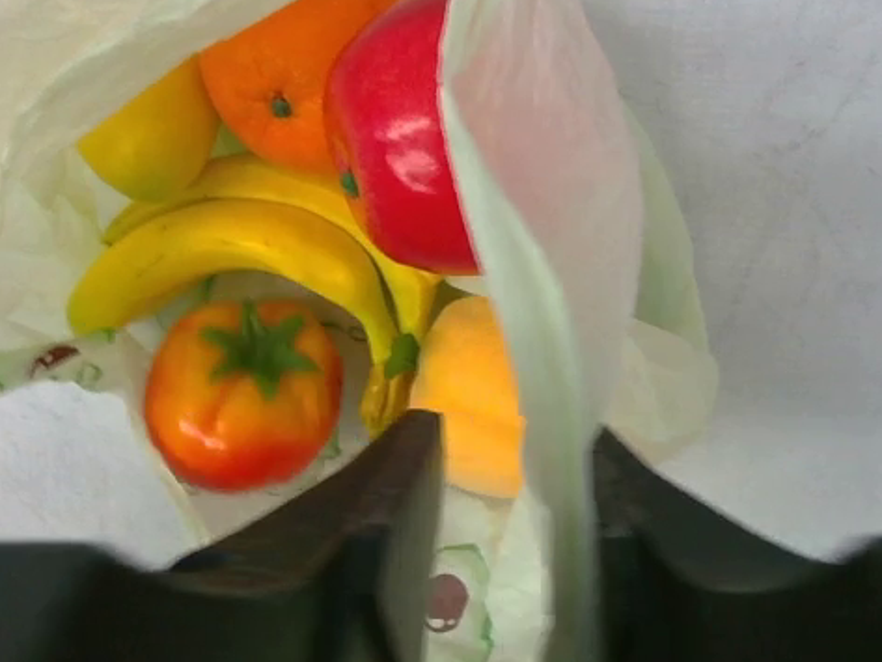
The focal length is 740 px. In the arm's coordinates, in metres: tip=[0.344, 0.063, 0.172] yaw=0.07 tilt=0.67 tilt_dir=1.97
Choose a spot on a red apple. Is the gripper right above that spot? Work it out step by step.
Red apple: at (381, 92)
Where the gripper would land: (591, 276)
Error right in the picture ≈ -0.036 m
Error up in the picture ≈ 0.067 m
Picture right, in the arm's axes = (cos(yaw), sin(yaw)) = (cos(0.07), sin(0.07)) = (0.998, 0.070)
Picture up, in the arm's axes = (-sin(yaw), cos(yaw)) = (-0.070, 0.998)
Move = error right · picture right + error up · picture up = -0.036 · (0.998, 0.070) + 0.067 · (-0.070, 0.998) = (-0.041, 0.064) m
Target = tip + move = (0.344, 0.063) + (-0.041, 0.064) = (0.303, 0.127) m
Distance to move = √((-0.041)² + 0.064²) = 0.076 m
Lined up (within 0.02 m)? 0.076 ≥ 0.02, so no
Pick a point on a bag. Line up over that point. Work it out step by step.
Bag: at (12, 82)
Where the gripper would land: (591, 276)
Error right in the picture ≈ -0.133 m
Error up in the picture ≈ 0.070 m
Picture right, in the arm's axes = (cos(yaw), sin(yaw)) = (cos(0.07), sin(0.07)) = (0.998, 0.070)
Picture up, in the arm's axes = (-sin(yaw), cos(yaw)) = (-0.070, 0.998)
Move = error right · picture right + error up · picture up = -0.133 · (0.998, 0.070) + 0.070 · (-0.070, 0.998) = (-0.138, 0.061) m
Target = tip + move = (0.344, 0.063) + (-0.138, 0.061) = (0.206, 0.124) m
Distance to move = √((-0.138)² + 0.061²) = 0.151 m
Lined up already (within 0.02 m)? 0.151 ≥ 0.02, so no
